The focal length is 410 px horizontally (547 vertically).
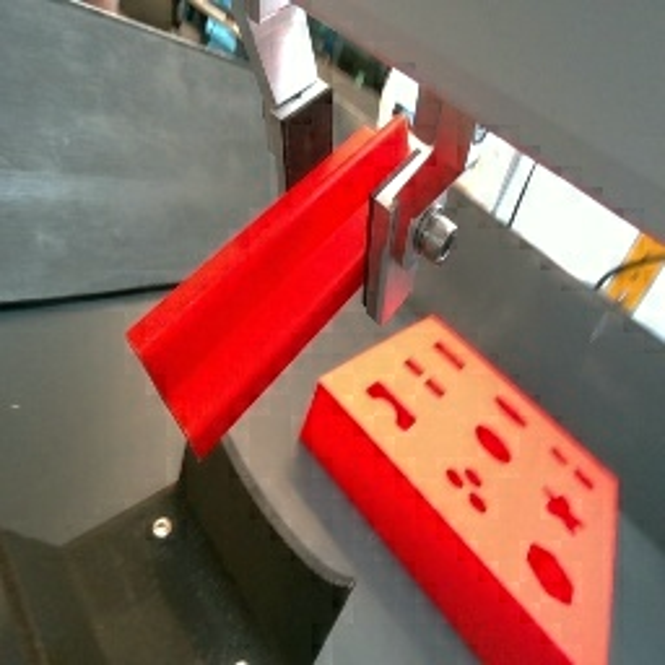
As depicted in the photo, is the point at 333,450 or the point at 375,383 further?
the point at 375,383

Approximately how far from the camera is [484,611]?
265mm

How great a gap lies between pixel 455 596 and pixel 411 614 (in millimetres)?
32

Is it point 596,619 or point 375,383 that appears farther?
point 375,383

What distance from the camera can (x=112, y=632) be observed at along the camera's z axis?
195mm

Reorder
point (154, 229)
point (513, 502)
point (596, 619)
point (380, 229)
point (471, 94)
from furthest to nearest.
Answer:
point (154, 229) → point (513, 502) → point (596, 619) → point (380, 229) → point (471, 94)

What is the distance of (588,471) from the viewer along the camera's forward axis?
1.299 feet

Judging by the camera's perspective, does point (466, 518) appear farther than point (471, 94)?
Yes

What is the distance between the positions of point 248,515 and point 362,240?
0.465ft

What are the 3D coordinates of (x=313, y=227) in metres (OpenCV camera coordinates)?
(-0.004, -0.025, 0.127)

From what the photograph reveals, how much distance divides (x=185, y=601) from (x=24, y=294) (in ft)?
0.74

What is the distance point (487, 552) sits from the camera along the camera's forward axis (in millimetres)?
267

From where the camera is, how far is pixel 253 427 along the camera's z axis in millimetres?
331

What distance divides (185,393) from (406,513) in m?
0.22

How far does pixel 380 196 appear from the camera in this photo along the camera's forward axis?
111 mm

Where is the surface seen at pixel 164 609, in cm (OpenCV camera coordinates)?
(-8.4, 10.9, 21.1)

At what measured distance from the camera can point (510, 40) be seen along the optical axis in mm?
61

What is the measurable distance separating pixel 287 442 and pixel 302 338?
225 millimetres

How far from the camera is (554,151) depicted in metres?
0.06

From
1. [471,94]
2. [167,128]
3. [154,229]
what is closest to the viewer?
[471,94]

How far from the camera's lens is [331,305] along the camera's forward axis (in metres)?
0.12

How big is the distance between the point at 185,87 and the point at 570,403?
0.54 metres

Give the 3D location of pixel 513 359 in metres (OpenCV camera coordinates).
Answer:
(0.248, 0.027, 0.532)
